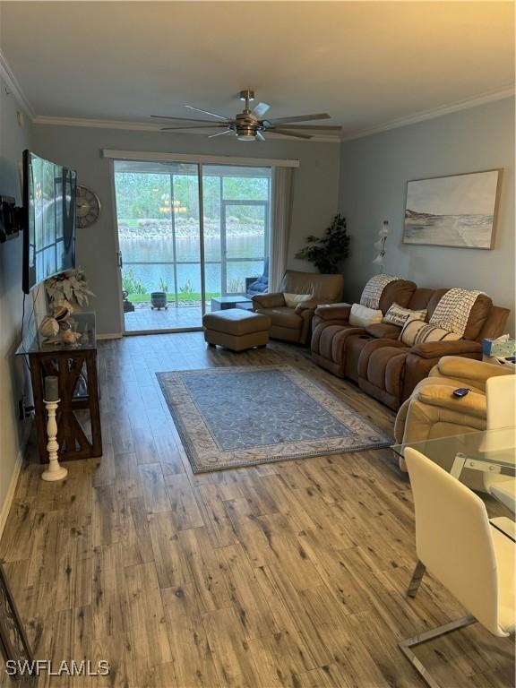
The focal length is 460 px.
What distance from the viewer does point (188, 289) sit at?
6.68 meters

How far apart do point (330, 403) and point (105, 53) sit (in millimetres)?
3111

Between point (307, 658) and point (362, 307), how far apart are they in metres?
3.84

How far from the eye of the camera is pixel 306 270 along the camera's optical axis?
6.92 m

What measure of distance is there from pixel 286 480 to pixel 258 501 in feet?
0.91

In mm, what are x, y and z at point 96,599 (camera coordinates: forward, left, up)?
(1943, 681, -1077)

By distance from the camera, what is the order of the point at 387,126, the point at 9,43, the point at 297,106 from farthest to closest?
the point at 387,126
the point at 297,106
the point at 9,43

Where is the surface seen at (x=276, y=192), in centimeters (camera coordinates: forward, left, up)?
(646, -26, 213)

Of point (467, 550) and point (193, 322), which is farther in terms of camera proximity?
point (193, 322)

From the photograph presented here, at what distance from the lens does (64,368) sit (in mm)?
2949

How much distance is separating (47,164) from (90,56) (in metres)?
0.86

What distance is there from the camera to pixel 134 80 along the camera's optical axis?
3.71 metres

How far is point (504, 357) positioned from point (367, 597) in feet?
7.39

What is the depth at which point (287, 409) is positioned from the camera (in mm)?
3875

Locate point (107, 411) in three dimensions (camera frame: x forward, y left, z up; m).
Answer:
(3.83, 1.25, -0.56)

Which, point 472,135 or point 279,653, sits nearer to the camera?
point 279,653

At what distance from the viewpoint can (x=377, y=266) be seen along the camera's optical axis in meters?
5.96

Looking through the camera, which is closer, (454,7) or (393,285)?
(454,7)

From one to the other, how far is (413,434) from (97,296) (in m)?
4.63

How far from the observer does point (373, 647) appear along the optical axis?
5.74 ft

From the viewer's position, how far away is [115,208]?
588cm

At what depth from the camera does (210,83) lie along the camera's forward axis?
3.78 m

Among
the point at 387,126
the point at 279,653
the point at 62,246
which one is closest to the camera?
the point at 279,653
